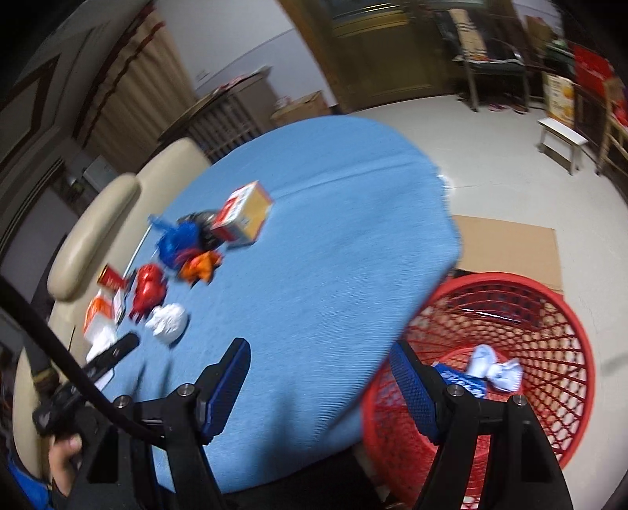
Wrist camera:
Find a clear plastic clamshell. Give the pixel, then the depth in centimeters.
No clear plastic clamshell in this image.
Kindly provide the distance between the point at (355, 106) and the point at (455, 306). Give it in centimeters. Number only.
262.1
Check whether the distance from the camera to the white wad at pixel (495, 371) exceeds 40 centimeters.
Nope.
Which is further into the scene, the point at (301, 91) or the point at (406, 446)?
point at (301, 91)
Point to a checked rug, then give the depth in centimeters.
Not in this picture.
